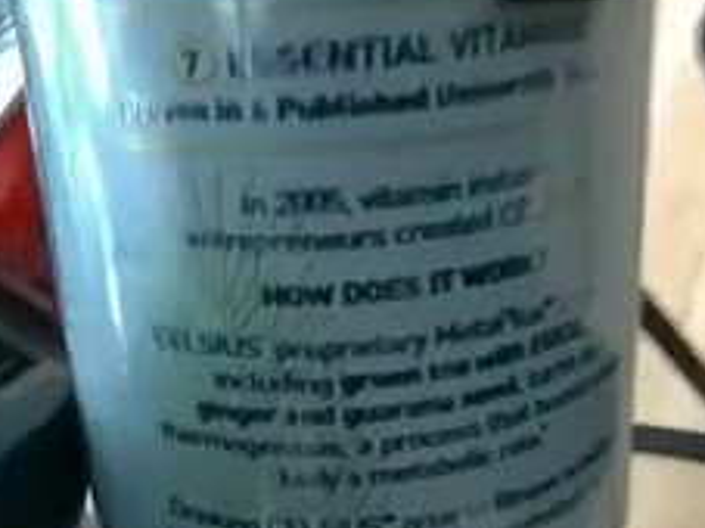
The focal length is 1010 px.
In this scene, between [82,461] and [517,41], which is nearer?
[517,41]

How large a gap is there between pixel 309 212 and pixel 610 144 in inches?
1.04

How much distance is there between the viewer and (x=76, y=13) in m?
0.077

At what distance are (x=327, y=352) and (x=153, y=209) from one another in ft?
0.058

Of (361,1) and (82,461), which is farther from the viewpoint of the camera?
(82,461)

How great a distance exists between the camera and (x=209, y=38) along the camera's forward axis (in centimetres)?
7.2

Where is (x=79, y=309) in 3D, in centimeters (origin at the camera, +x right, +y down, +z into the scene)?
(-2.4, 0.4, 8.9)

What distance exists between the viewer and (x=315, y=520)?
8.4 cm

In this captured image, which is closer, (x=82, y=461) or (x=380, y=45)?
(x=380, y=45)

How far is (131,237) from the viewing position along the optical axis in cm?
8.1

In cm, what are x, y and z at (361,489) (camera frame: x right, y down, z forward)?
(0.1, 1.8, 8.3)

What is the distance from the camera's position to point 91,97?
7.9 cm

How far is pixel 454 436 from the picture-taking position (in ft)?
0.271

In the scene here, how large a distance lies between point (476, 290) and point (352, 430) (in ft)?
0.049

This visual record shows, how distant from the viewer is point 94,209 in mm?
82

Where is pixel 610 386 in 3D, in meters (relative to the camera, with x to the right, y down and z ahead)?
(0.023, 0.011, 0.092)

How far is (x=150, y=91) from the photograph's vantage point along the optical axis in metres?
0.075

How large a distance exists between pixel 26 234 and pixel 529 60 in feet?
0.619

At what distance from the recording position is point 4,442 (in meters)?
0.087

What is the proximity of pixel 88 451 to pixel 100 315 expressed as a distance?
0.019 m
